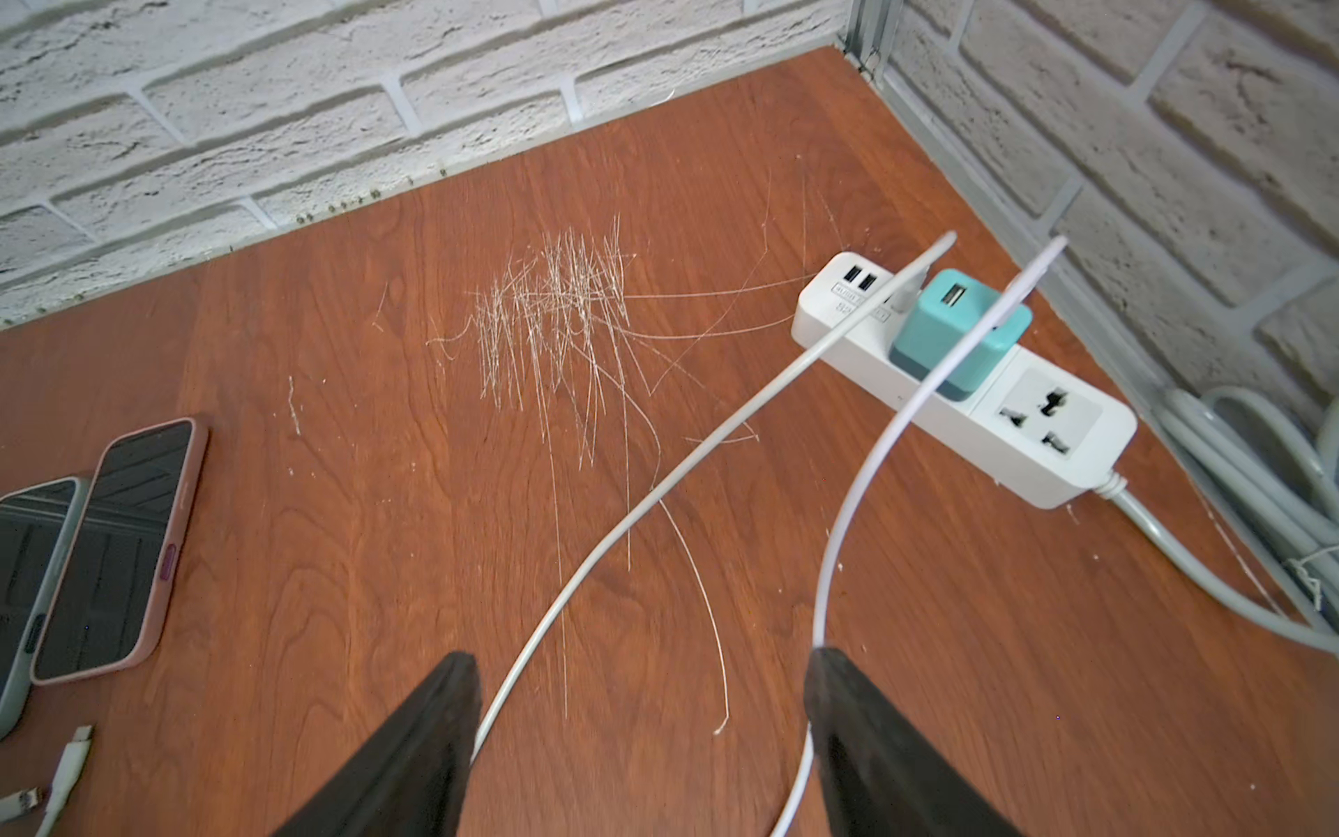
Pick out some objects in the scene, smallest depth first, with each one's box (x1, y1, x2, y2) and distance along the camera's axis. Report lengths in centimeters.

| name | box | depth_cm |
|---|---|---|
| teal charger adapter | [889, 269, 1033, 401] | 20.7 |
| white power strip | [792, 252, 1137, 508] | 22.2 |
| pink smartphone | [31, 417, 208, 685] | 28.8 |

